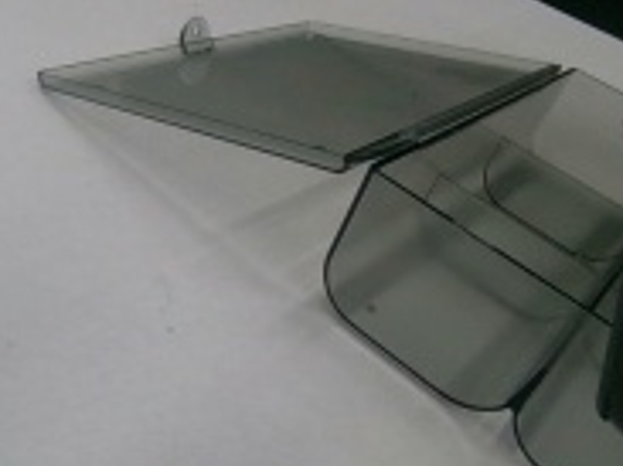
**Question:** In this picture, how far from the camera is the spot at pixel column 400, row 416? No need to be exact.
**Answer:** 0.19m.

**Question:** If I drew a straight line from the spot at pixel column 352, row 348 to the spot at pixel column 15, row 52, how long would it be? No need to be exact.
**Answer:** 0.17m.

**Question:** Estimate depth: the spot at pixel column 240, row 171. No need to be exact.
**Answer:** 0.26m.

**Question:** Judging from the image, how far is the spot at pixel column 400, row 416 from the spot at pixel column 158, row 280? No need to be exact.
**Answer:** 0.07m.

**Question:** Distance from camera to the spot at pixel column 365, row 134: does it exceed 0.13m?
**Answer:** Yes.

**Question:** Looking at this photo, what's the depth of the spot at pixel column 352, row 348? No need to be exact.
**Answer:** 0.21m.

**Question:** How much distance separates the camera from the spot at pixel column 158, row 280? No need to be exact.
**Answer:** 0.20m.

